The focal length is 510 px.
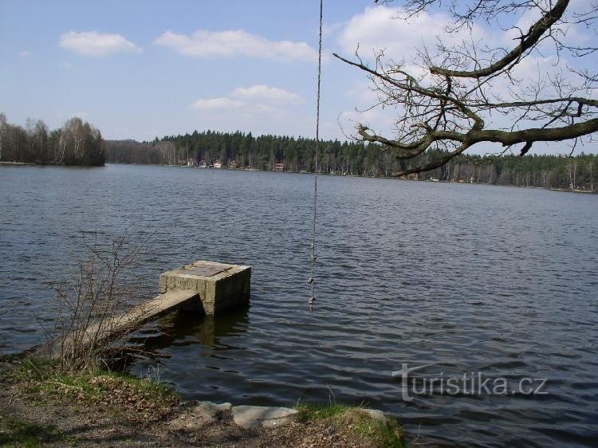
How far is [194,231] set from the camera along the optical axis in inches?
971

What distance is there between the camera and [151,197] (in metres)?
44.9

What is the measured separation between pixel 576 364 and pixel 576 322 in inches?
139

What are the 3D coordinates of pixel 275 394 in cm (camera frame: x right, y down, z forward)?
(-38, 275, 820)

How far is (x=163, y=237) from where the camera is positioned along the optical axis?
2250cm

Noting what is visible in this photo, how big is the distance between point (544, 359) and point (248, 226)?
19.2m

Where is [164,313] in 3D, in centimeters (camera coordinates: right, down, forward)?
(-278, 186, 1055)

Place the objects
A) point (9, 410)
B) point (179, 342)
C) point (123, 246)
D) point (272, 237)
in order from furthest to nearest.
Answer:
1. point (272, 237)
2. point (123, 246)
3. point (179, 342)
4. point (9, 410)

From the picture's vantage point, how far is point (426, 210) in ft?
165

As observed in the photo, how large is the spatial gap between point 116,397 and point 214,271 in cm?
691

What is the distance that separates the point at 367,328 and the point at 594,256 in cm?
1941

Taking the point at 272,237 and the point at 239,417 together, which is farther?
the point at 272,237

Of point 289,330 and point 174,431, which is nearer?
point 174,431

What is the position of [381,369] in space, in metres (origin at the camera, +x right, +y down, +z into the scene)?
(1.54, 2.72, 9.53)

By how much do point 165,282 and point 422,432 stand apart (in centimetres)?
718

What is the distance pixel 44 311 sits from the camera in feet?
37.2

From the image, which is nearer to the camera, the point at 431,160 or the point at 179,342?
the point at 431,160

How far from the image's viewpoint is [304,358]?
9836mm

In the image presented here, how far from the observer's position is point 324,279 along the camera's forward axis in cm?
1650

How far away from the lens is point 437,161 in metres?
5.57

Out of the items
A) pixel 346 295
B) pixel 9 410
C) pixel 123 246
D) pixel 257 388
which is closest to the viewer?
pixel 9 410

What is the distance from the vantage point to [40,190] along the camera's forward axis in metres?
43.7

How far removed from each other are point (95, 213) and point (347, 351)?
23.6m
